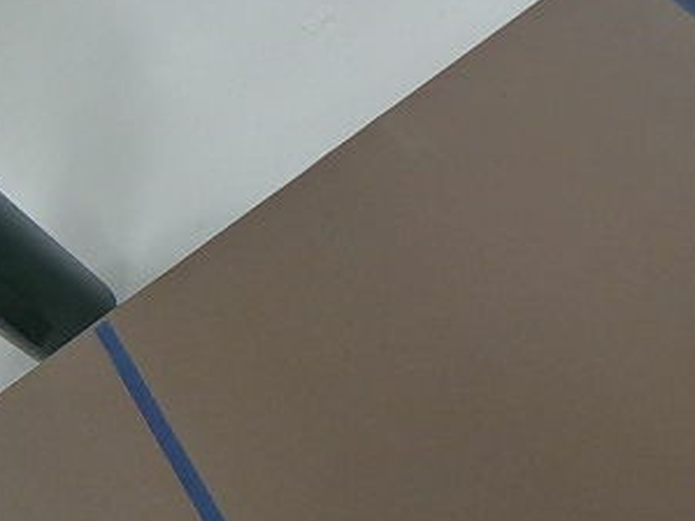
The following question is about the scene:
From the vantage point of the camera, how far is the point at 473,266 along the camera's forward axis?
603 mm

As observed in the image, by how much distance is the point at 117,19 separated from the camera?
0.946 meters

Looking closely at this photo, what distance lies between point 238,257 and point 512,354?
0.183 m

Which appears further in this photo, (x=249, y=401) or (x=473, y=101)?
(x=473, y=101)

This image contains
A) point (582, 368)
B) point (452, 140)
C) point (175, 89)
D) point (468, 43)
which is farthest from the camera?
point (175, 89)

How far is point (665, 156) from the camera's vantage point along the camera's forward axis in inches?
23.50

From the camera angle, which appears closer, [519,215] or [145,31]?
[519,215]

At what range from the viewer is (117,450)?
2.034 ft

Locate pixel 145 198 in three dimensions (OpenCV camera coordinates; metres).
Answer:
(-0.151, -0.046, 0.839)

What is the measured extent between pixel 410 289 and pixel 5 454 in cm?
25.0

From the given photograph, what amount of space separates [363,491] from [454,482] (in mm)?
48

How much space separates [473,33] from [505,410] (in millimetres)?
364

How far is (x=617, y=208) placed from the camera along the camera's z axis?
592mm

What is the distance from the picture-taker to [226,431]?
23.76 inches

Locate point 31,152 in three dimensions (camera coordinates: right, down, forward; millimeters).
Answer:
(-250, -86, 900)

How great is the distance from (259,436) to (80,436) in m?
0.109

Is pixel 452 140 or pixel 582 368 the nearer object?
pixel 582 368

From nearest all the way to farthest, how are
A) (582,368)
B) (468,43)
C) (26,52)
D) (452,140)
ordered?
(582,368) → (452,140) → (468,43) → (26,52)

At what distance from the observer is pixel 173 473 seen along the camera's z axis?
0.602 m

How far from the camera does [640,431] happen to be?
0.528m

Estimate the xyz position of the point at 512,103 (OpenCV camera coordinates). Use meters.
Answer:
(0.100, -0.095, 0.648)

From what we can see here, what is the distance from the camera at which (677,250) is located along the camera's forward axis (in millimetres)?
568

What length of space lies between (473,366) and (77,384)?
235 millimetres
